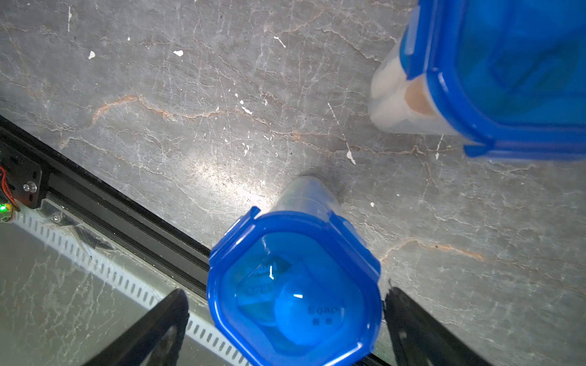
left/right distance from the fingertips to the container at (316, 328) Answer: For the container at (316, 328): 0.5 inches right.
